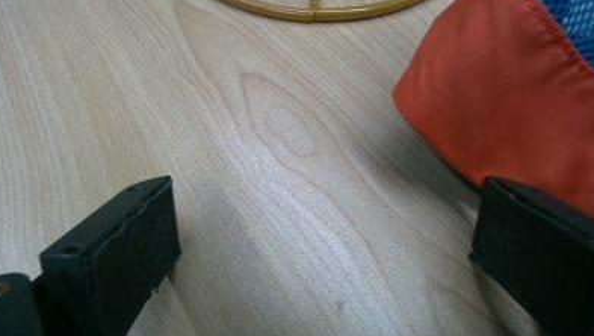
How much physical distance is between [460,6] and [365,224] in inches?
2.54

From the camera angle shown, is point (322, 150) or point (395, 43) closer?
point (322, 150)

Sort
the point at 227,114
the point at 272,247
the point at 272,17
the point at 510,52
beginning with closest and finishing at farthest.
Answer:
the point at 510,52
the point at 272,247
the point at 227,114
the point at 272,17

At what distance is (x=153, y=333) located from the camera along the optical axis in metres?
0.09

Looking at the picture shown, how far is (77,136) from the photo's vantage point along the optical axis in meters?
0.12

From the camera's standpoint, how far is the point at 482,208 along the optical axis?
0.08 metres

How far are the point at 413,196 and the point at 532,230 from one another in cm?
4.1

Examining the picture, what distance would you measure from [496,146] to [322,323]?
6.6 centimetres

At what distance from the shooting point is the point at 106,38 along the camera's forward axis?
0.14m

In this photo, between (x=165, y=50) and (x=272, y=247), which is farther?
(x=165, y=50)

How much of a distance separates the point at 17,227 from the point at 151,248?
6.1 cm

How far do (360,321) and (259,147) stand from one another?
63 mm

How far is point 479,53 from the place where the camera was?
78 mm

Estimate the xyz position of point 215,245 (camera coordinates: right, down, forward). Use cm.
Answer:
(-2.4, 2.3, 9.8)

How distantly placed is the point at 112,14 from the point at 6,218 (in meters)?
0.10

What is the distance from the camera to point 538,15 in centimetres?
7.1

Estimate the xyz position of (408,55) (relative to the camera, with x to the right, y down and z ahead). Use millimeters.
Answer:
(46, -46, 135)

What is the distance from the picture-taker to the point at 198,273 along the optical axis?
0.310ft

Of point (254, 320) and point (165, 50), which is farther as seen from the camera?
point (165, 50)

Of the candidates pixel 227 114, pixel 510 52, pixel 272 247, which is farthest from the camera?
pixel 227 114

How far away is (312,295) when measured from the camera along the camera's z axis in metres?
0.09

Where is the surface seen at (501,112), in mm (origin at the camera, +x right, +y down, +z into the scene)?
(51, -14, 82)

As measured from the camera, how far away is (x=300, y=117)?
120 mm
